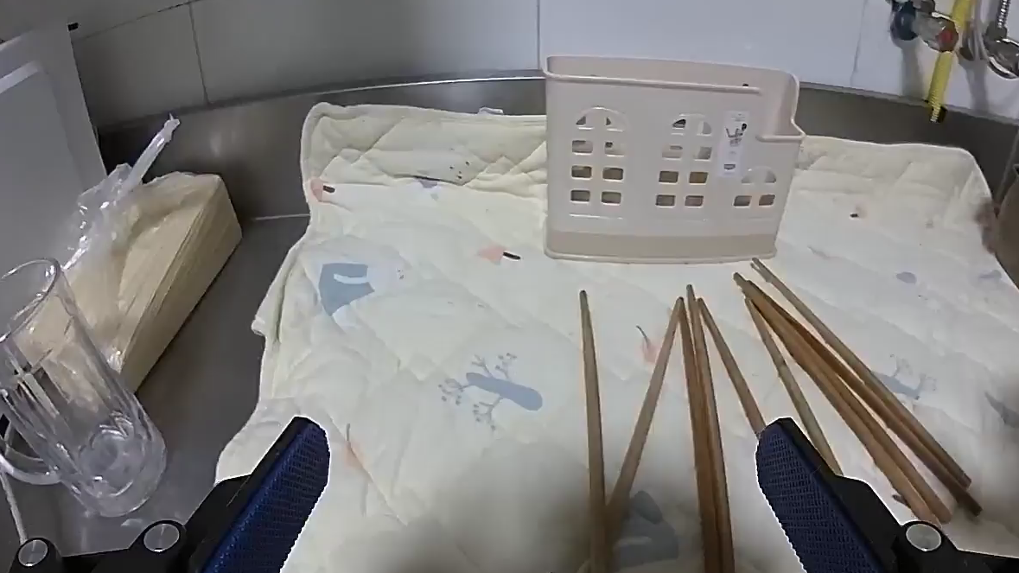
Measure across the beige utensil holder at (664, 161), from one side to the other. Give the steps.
Real size ≈ 15.5 cm
Edge pixels: (668, 262), (675, 61)
Size in pixels = √((675 − 668)² + (262 − 61)²) = 201 px
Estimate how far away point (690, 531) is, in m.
0.229
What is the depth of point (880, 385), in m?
0.291
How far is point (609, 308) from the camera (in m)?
0.364
